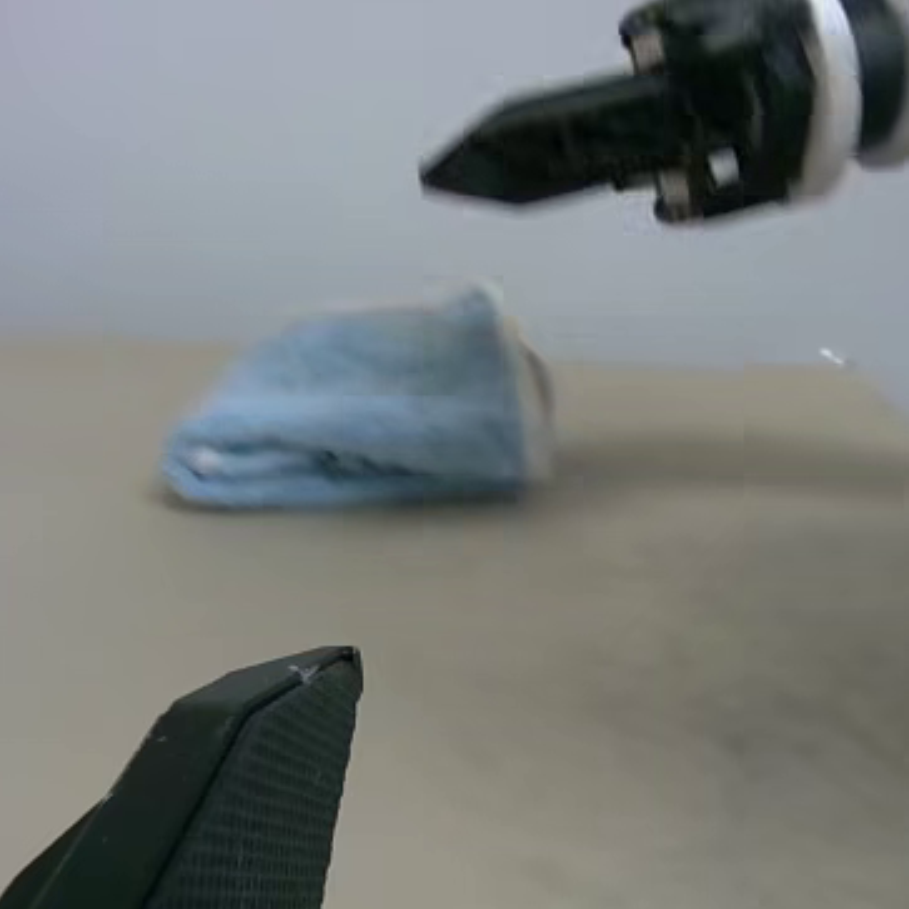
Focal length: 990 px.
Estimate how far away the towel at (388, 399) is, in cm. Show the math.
Real size ≈ 13.9 cm
Edge pixels: (189, 414), (549, 387)
Size in pixels = √((549 - 189)² + (414 - 387)²) = 361 px
Distance = focal length × real size / size in pixels = 990 × 13.9 / 361 = 38.1 cm
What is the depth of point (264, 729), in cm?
7.7
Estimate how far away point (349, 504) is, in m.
0.380
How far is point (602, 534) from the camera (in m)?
0.368
